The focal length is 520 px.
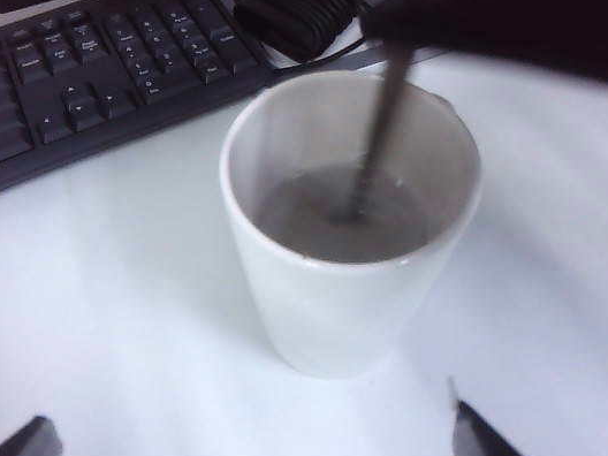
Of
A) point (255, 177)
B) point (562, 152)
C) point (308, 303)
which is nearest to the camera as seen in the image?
point (308, 303)

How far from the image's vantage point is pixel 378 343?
214 millimetres

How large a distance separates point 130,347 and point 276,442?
0.09m

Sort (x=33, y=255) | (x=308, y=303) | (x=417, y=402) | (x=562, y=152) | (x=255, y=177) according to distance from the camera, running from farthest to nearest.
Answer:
(x=562, y=152)
(x=33, y=255)
(x=417, y=402)
(x=255, y=177)
(x=308, y=303)

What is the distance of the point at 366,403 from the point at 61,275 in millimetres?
173

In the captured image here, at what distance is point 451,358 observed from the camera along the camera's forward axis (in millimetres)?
258

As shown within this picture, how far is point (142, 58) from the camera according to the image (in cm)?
33.6

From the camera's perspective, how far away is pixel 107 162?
32.5cm

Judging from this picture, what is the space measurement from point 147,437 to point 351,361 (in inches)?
3.90

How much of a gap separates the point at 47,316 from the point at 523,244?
0.843 ft

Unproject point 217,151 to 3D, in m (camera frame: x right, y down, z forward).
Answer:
(-0.055, -0.049, 0.330)

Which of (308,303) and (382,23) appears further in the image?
(308,303)

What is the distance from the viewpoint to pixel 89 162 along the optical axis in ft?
1.06

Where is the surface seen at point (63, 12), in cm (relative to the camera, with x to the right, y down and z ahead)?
(-16.9, -15.2, 36.6)

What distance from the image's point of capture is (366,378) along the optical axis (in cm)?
25.3

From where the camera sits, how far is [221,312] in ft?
0.89

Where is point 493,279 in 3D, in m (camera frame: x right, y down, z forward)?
(0.101, 0.027, 0.281)

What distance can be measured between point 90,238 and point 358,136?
0.566 feet

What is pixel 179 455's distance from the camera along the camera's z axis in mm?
235

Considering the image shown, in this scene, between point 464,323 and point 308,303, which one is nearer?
point 308,303

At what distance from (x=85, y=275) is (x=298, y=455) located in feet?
0.48

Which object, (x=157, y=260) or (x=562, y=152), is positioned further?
(x=562, y=152)

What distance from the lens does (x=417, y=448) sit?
236 millimetres
